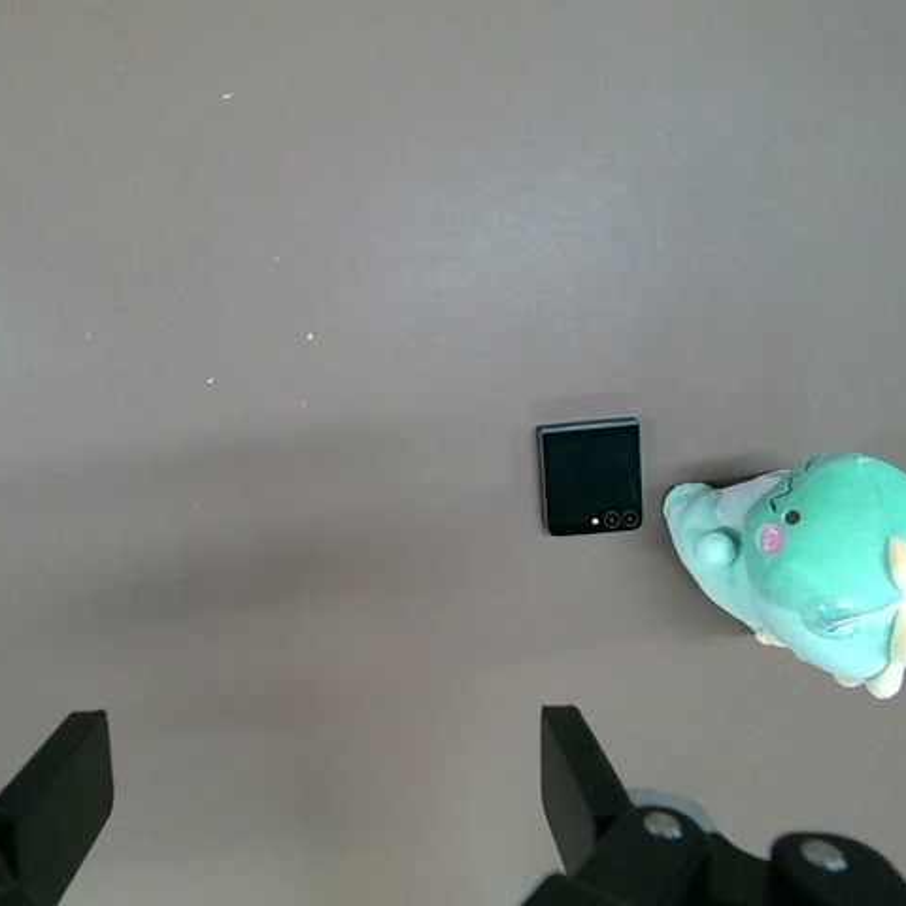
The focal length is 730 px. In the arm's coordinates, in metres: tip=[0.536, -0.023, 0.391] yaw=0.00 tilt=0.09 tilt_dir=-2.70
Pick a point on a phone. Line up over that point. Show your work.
Phone: at (591, 476)
Spot straight below the gripper: (397, 454)
Gap right in the picture ~ 0.144 m
Gap up in the picture ~ -0.016 m
Picture right, in the arm's axes = (cos(yaw), sin(yaw)) = (cos(0.00), sin(0.00)) = (1.000, 0.000)
Picture up, in the arm's axes = (-sin(yaw), cos(yaw)) = (0.000, 1.000)
Move = gap right * picture right + gap up * picture up = 0.144 * (1.000, 0.000) + (-0.016) * (0.000, 1.000) = (0.144, -0.016) m
Goal = tip + move = (0.536, -0.023) + (0.144, -0.016) = (0.680, -0.039) m
Length of the move = sqrt(0.144**2 + (-0.016)**2) = 0.145 m
Already lined up (within 0.02 m)? 0.145 >= 0.02, so no
